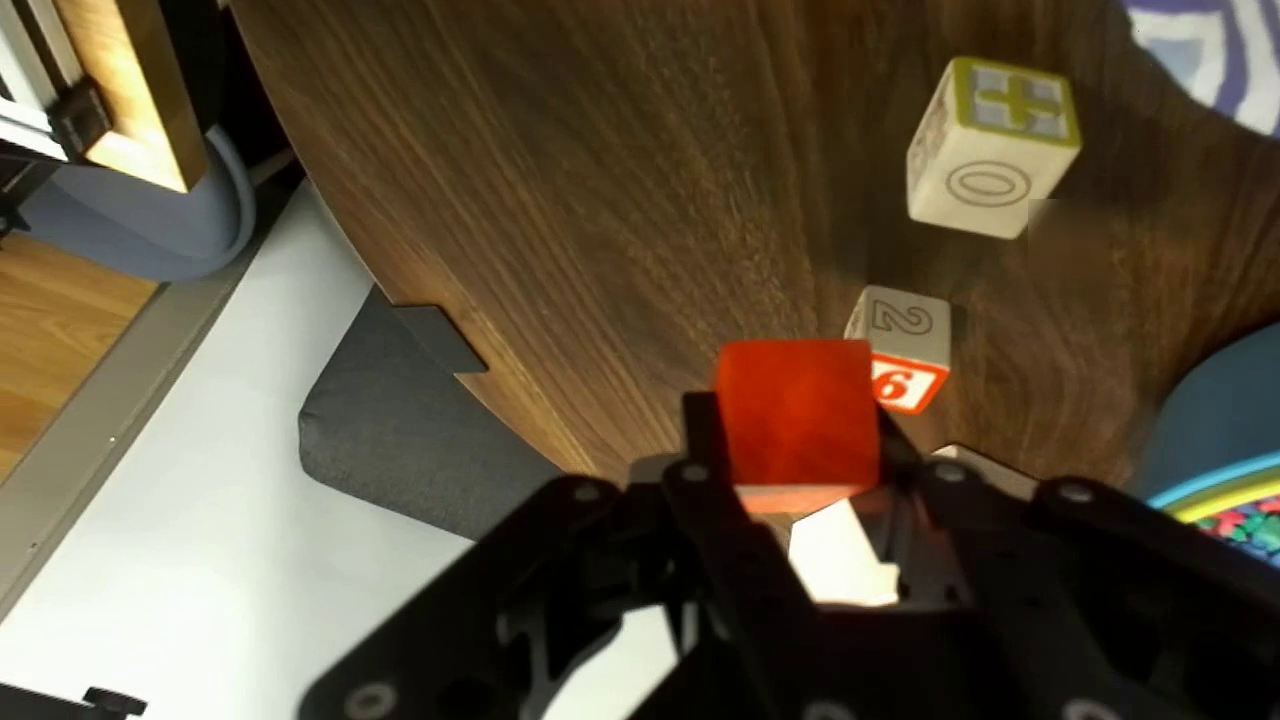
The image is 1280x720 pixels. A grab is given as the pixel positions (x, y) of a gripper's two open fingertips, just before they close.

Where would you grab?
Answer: [[883, 110], [1085, 149]]

